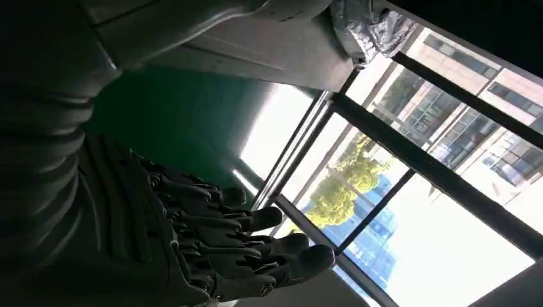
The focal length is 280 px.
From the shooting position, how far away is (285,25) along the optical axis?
0.39 metres

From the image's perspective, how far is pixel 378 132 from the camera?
2.86 m

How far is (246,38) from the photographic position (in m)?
0.35

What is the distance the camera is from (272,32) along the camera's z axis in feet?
1.24

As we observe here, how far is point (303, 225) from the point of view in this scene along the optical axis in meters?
3.44

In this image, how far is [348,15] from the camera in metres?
0.45

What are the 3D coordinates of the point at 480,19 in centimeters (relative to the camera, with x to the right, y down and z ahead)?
(21.1, -13.8, 27.8)

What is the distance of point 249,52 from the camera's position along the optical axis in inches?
14.57

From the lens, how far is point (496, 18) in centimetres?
27.1

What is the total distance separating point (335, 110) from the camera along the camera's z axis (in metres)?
3.09

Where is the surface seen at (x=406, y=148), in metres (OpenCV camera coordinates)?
(1.342, -0.076, 2.767)

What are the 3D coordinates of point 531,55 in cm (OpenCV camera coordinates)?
(24.6, -9.5, 26.1)
